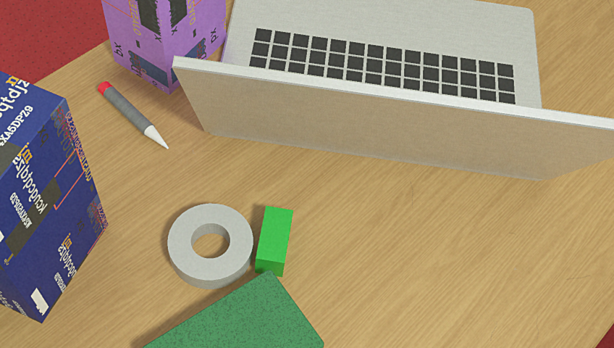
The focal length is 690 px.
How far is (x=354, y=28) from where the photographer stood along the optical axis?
0.707 metres

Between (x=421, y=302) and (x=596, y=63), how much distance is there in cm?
34.8

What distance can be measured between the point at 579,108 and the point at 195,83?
0.419 metres

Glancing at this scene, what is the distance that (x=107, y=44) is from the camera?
68.1cm

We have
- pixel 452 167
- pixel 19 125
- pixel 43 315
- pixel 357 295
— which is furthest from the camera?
pixel 452 167

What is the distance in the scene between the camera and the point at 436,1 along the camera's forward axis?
73.9cm

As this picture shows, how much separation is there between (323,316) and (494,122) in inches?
8.26

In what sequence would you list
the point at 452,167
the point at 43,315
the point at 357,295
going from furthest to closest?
the point at 452,167
the point at 357,295
the point at 43,315

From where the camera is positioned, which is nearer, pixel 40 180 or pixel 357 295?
pixel 40 180

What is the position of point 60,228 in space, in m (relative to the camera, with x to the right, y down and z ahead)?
(-0.178, 0.039, 0.495)

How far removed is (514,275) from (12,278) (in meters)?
0.397

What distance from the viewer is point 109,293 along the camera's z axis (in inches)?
21.58

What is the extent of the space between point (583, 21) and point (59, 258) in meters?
0.597

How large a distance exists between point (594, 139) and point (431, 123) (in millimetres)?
111

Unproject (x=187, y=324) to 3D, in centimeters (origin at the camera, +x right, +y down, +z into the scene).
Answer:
(-8.9, 11.2, 51.0)

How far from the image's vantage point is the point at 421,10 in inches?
28.70

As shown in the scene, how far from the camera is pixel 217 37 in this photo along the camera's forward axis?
67.8 cm

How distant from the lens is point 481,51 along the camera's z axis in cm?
70.6

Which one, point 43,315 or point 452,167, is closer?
point 43,315

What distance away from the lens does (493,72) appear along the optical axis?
69.1 cm

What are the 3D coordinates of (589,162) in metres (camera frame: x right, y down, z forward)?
(0.223, -0.009, 0.541)

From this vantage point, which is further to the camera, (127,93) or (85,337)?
(127,93)

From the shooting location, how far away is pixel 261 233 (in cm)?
55.5
